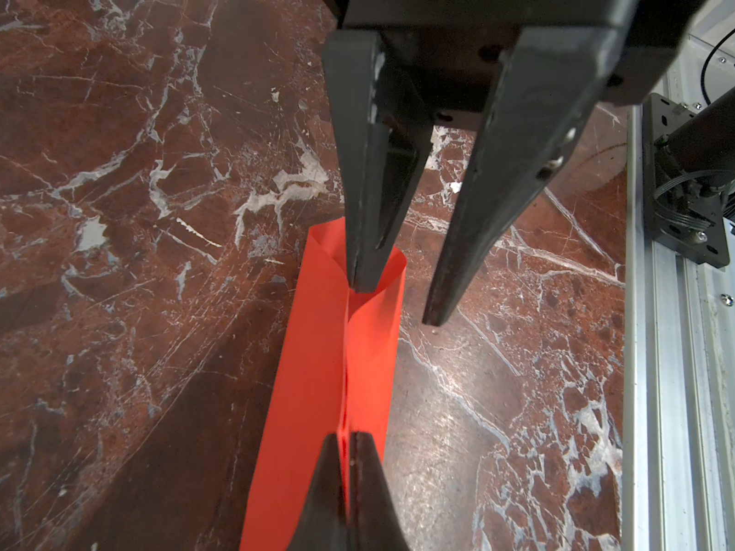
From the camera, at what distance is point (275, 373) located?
16.4cm

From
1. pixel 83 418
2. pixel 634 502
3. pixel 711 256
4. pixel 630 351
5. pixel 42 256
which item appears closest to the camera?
pixel 83 418

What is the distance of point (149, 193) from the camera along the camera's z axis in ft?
0.604

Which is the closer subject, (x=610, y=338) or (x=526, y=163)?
(x=526, y=163)

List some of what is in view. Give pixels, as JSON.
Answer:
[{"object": "paper", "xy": [316, 358]}]

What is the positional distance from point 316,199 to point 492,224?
0.149 m

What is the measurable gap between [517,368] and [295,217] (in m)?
0.169

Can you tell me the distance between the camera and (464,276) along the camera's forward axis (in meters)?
0.097

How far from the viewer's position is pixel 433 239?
224 millimetres

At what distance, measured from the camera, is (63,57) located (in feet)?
0.675

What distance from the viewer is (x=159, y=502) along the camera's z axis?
132 millimetres

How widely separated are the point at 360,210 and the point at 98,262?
158 millimetres

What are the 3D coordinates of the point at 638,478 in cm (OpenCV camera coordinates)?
(16.0, 11.3, 19.4)

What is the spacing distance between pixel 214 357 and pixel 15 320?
0.097 meters

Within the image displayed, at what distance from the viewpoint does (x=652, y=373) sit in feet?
0.739

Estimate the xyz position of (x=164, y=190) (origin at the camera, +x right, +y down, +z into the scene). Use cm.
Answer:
(-12.9, -5.1, 18.8)

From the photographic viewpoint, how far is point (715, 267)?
11.12 inches

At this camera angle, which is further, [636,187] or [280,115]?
[636,187]
